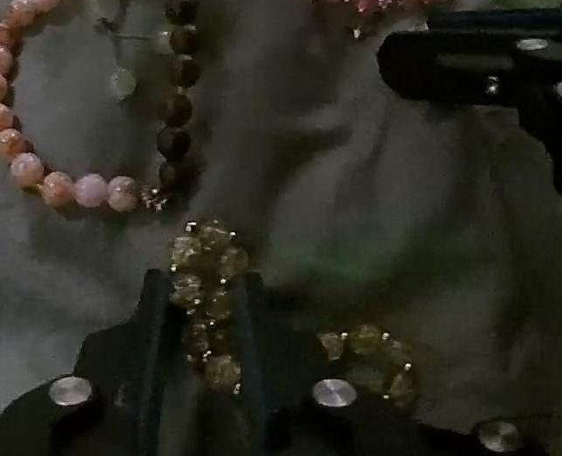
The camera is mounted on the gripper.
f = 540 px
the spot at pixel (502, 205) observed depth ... 14.3 centimeters
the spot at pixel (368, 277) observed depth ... 13.1 centimeters
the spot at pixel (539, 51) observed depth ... 9.8 centimeters
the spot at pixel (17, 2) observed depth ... 11.7 centimeters
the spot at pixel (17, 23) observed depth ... 11.9 centimeters
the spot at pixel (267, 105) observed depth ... 13.6 centimeters
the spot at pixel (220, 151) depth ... 13.1 centimeters
